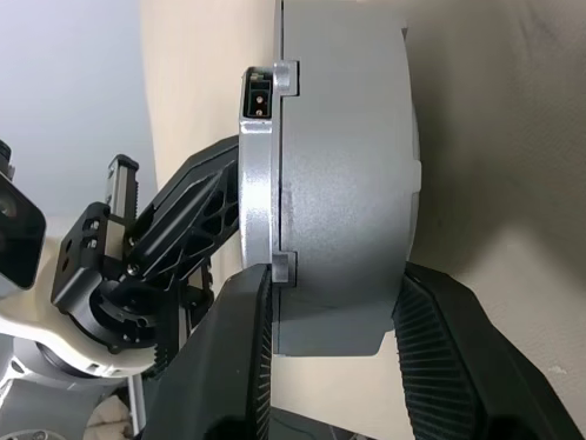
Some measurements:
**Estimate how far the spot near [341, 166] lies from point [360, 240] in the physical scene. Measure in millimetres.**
About 14 mm.

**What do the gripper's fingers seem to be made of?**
Black plastic or rubber

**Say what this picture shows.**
A gripper's two black ridged fingers are on either side of a thick grey object above a pale beige surface.

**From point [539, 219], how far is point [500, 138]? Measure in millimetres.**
About 21 mm.

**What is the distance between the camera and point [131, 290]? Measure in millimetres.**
About 163 mm.

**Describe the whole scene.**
Two black ridged gripper fingers reach up from the bottom of the view, with a thick grey object between them that has a small connector socket on its side. On the left there is a black and white mechanical assembly with a latticed black arm. The surface behind is pale beige, with a light bluish-grey area at the upper left.

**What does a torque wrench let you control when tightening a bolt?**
How much torque is applied

